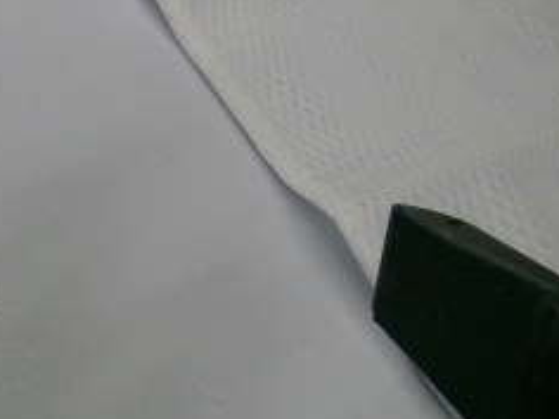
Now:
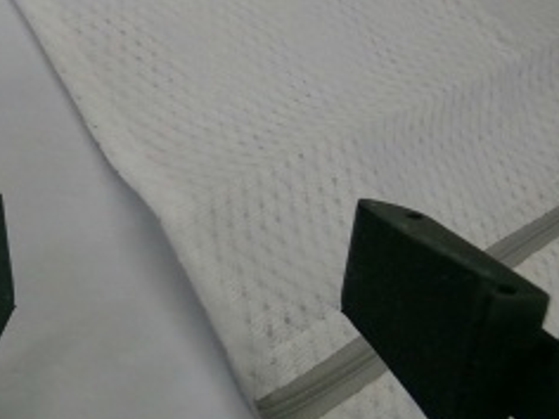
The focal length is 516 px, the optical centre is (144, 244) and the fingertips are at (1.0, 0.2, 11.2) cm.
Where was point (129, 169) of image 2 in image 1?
[300, 185]
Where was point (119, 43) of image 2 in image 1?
[278, 91]
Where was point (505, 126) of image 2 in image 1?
out of view
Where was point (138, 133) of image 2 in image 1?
[302, 160]
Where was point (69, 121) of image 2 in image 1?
[245, 150]
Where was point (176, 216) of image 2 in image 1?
[349, 219]
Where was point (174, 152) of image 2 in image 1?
[335, 173]
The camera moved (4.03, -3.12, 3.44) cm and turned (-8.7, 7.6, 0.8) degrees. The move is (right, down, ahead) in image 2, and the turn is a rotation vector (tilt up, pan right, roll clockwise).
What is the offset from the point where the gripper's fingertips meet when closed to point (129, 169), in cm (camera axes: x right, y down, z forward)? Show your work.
Match in image 1: (300, 185)
Lens distortion: small
With the camera's turn undone = (300, 185) rotated by (8.7, -7.6, -0.8) degrees = (230, 105)
Shift in x = 230 - 129 = 101 px
Pixels from centre = 230 - 144 = 86 px
Depth = (focal length × move right - pixels from centre × move ahead) / shift = (516 × 4.03 - 86 × 3.44) / 101 = (2079.48 - 295.84) / 101 = 1783.64 / 101 = 17.7 cm
Right of the camera = (x - centre x) × depth / focal length = (129 - 144) × 17.7 / 516 = -0.5 cm
Down from the camera = (y - centre y) × depth / focal length = (169 - 244) × 17.7 / 516 = -2.6 cm
Offset = (right, down, depth) - fingertips = (-0.5, -2.6, 17.7) - (1.0, 0.2, 11.2) = (-1.5, -2.8, 6.5) cm
Would the fingertips close on that exact spot? no
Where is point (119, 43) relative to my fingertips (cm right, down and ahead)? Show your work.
Match in image 1: (278, 91)
Lens distortion: small
With the camera's turn undone = (278, 91) rotated by (8.7, -7.6, -0.8) degrees = (210, 5)
Shift in x = 210 - 119 = 91 px
Pixels from centre = 210 - 144 = 66 px
Depth = (focal length × move right - pixels from centre × move ahead) / shift = (516 × 4.03 - 66 × 3.44) / 91 = (2079.48 - 227.04) / 91 = 1852.44 / 91 = 20.4 cm
Right of the camera = (x - centre x) × depth / focal length = (119 - 144) × 20.4 / 516 = -1.0 cm
Down from the camera = (y - centre y) × depth / focal length = (43 - 244) × 20.4 / 516 = -7.9 cm
Offset = (right, down, depth) - fingertips = (-1.0, -7.9, 20.4) - (1.0, 0.2, 11.2) = (-2.0, -8.1, 9.2) cm
Would the fingertips close on that exact spot? no
